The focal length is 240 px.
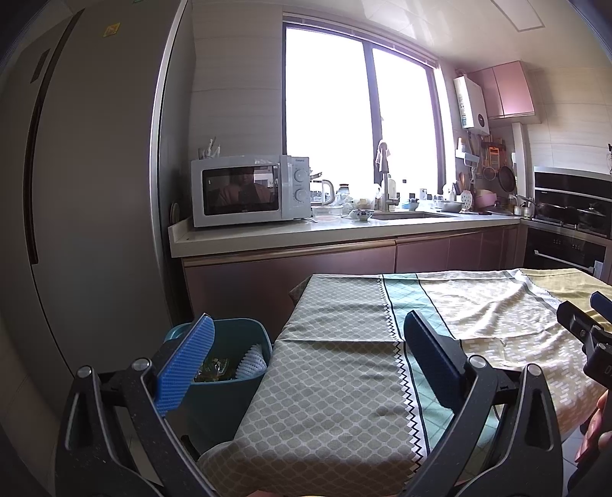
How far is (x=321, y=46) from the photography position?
122.1 cm

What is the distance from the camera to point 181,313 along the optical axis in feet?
2.059

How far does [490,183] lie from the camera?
5.641ft

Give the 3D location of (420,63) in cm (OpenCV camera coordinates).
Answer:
(101.3, -166.3, 145.9)

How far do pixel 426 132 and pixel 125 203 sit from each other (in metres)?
2.075

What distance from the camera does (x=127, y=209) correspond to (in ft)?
1.451

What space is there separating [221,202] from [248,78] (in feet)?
2.637

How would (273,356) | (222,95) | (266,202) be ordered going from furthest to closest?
1. (222,95)
2. (266,202)
3. (273,356)

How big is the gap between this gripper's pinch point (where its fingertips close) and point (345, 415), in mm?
139

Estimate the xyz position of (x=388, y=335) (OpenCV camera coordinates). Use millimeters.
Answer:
(116, 128, 311)

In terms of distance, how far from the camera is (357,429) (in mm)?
162

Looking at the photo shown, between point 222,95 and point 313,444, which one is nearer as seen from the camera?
point 313,444

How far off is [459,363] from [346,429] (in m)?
0.160

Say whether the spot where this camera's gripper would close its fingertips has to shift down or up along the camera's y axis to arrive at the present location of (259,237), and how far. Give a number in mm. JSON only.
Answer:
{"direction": "up", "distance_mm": 61}

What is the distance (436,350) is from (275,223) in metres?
0.849

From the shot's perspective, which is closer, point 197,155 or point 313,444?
point 313,444

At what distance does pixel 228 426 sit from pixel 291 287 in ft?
1.524

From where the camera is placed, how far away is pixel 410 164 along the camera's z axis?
1.651 metres

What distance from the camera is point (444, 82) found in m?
1.466

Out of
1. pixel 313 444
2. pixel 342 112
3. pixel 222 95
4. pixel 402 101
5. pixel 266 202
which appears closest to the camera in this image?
pixel 313 444

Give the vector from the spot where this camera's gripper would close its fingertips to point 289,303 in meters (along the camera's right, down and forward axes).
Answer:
(-0.061, 0.144, 0.600)

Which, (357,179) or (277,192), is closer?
(277,192)

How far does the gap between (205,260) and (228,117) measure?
0.837 m

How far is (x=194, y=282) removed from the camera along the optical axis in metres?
0.625

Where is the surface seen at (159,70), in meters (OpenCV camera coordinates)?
(-0.391, -0.463, 0.388)

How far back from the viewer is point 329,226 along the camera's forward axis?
2.567ft

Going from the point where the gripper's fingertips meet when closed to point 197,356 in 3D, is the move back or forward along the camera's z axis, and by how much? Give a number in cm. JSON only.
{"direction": "back", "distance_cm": 4.1}
